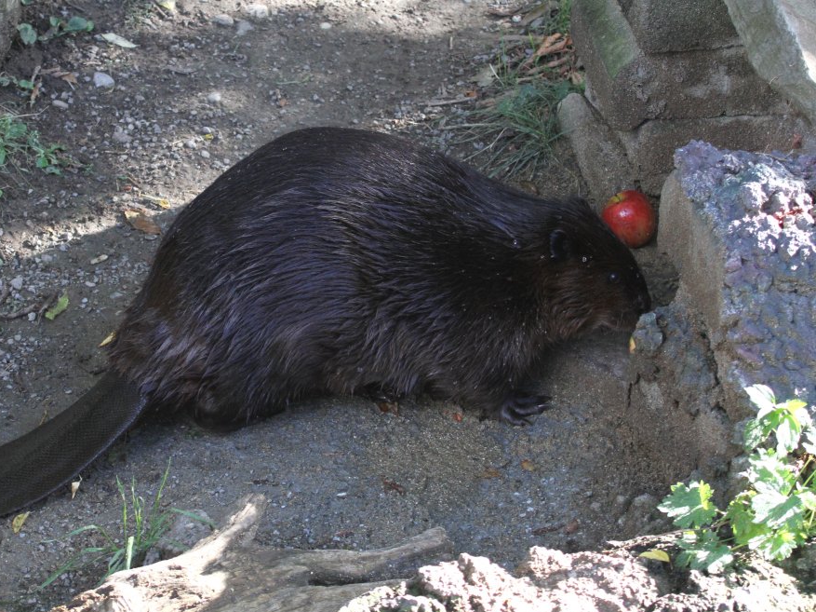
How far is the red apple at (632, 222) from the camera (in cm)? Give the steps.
Edges: (630, 189), (630, 248)
True span ≈ 21.1 cm
Span in the image = 248 − 189 = 59 px
Focal length ≈ 980 px
Depth = focal length × true span ÷ span in the image = 980 × 21.1 ÷ 59 = 350.5 cm
